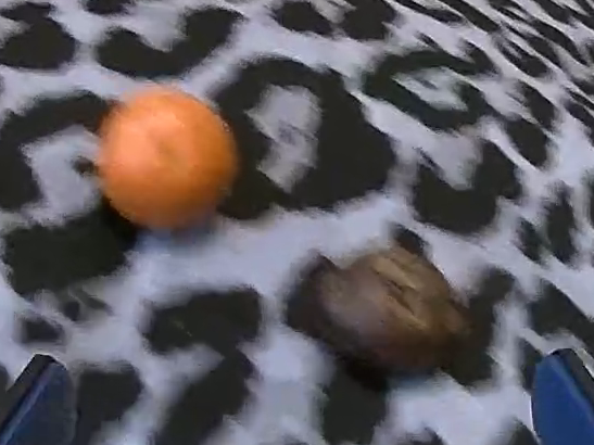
### The orange located at [167, 151]: how wide (mm)?
approximately 40 millimetres

### The orange located at [167, 151] — depth (mm)?
approximately 180 millimetres

